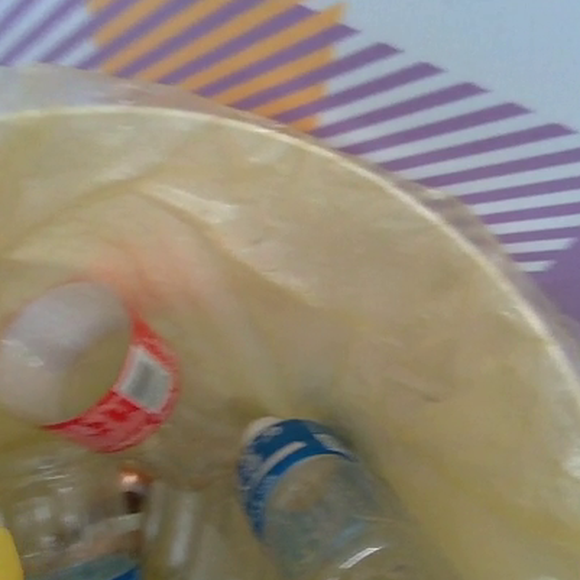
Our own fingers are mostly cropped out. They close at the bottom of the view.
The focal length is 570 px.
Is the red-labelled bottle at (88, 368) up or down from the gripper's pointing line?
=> down
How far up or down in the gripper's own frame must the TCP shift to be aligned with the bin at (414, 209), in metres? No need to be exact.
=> 0.03 up
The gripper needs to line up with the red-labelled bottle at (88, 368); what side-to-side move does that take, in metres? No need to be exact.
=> 0.08 to the left
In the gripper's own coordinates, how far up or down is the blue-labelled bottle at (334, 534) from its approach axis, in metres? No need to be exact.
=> 0.11 down
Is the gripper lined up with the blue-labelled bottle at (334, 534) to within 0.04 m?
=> no
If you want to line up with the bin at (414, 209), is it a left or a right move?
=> right
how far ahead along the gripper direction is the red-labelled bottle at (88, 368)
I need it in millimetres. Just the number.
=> 120
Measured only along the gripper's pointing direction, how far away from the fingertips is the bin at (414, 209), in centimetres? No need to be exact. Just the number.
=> 11
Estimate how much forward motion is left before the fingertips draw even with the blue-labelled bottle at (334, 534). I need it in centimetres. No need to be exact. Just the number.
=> 11
